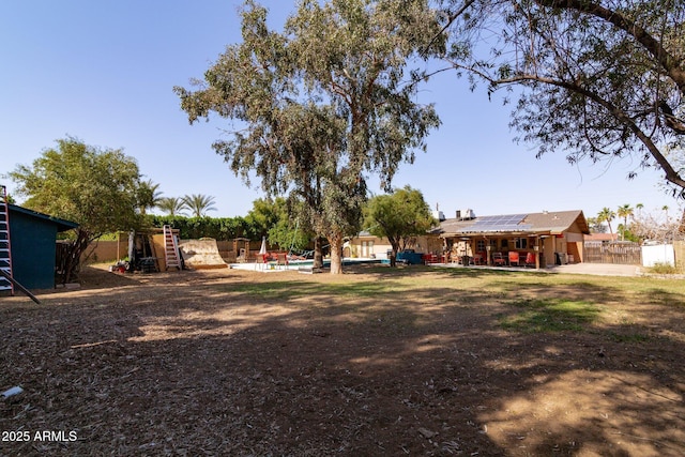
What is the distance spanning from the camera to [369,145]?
58.6 feet

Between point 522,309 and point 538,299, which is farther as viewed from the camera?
point 538,299

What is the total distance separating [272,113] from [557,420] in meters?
16.7

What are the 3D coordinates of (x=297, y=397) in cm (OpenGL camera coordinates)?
(-49, -181, -388)

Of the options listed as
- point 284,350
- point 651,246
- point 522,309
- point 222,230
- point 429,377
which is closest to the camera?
point 429,377

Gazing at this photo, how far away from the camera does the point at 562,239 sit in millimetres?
30047

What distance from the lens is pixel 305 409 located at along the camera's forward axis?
11.8 feet

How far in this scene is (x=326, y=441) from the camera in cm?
304

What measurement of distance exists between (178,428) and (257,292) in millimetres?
9071

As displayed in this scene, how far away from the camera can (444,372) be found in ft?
14.9

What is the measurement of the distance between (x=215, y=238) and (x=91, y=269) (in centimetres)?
1473

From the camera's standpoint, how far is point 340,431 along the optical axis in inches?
126

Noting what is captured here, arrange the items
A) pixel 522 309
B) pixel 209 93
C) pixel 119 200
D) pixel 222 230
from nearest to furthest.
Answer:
pixel 522 309 → pixel 119 200 → pixel 209 93 → pixel 222 230

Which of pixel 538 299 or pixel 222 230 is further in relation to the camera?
pixel 222 230

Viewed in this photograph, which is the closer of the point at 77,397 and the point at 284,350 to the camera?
the point at 77,397

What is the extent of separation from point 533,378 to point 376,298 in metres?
6.75

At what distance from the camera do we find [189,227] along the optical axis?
3431 centimetres

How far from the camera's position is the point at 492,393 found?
3.92 metres

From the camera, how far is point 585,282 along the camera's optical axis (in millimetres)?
15227

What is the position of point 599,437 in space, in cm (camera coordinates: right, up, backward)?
(217, -176, -305)

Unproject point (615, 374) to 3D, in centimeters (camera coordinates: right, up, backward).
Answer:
(335, -179, -444)

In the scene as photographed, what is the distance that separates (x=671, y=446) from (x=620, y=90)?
5.41m

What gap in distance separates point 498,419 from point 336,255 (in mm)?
16627
